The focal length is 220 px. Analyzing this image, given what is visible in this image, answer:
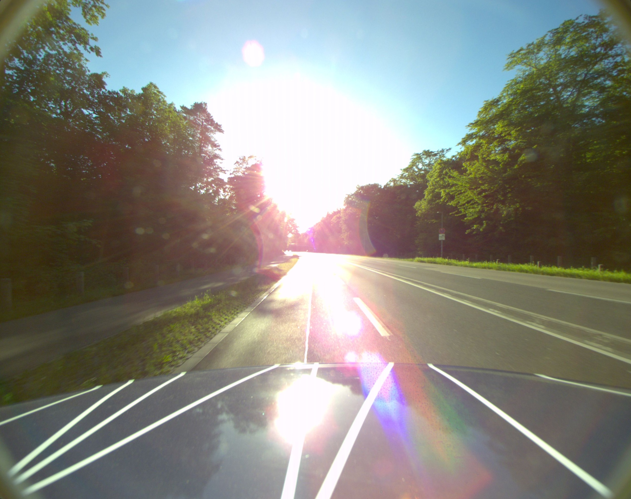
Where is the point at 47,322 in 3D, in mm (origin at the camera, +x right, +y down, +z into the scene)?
(-6439, 1673, 5294)

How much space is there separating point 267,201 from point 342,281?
29.2 meters

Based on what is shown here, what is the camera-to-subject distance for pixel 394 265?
19.9m

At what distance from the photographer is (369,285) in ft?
33.4

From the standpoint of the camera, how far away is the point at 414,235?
36.4 meters

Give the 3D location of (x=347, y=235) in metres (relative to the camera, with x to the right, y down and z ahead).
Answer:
(8.33, -4.45, 61.18)

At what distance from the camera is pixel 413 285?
978cm

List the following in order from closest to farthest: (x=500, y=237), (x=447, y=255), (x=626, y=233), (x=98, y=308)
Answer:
1. (x=98, y=308)
2. (x=626, y=233)
3. (x=500, y=237)
4. (x=447, y=255)

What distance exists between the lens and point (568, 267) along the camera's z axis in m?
13.8

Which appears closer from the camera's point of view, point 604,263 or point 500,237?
point 604,263

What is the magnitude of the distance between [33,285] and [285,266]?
15.6 m

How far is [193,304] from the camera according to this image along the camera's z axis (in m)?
6.78

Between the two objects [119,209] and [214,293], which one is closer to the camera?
[214,293]

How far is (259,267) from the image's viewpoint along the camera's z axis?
21.7 meters

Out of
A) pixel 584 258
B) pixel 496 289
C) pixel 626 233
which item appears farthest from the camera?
pixel 584 258

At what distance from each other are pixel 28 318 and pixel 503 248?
84.5 ft

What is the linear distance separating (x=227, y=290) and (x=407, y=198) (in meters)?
44.1

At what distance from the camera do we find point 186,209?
15.2m

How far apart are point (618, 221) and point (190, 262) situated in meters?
23.3

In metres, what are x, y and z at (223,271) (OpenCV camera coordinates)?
(-7.05, 1.48, 16.72)

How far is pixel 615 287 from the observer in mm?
8044

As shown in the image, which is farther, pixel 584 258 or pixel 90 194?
pixel 584 258

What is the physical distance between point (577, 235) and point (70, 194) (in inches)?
1112
